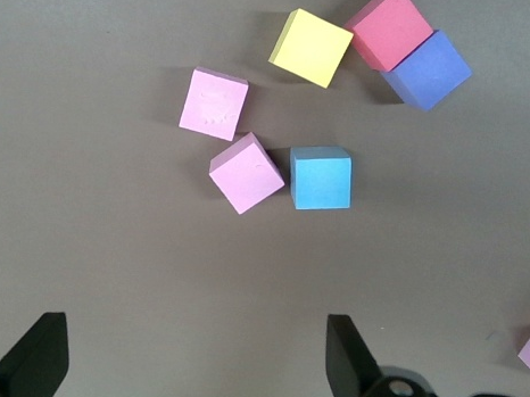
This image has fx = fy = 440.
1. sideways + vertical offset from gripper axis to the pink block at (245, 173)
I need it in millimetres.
right 33 millimetres; up 33 millimetres
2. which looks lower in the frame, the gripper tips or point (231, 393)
point (231, 393)
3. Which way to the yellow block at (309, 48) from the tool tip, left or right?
right
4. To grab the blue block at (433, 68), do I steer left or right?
right
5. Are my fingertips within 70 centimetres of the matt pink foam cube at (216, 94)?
yes
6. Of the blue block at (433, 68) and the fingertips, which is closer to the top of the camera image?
the blue block at (433, 68)
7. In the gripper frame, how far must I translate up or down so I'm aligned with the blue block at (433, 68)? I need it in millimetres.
up 145 millimetres
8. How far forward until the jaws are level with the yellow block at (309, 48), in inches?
roughly 12.0 inches
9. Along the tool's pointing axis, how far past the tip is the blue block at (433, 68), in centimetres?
roughly 30.7 centimetres
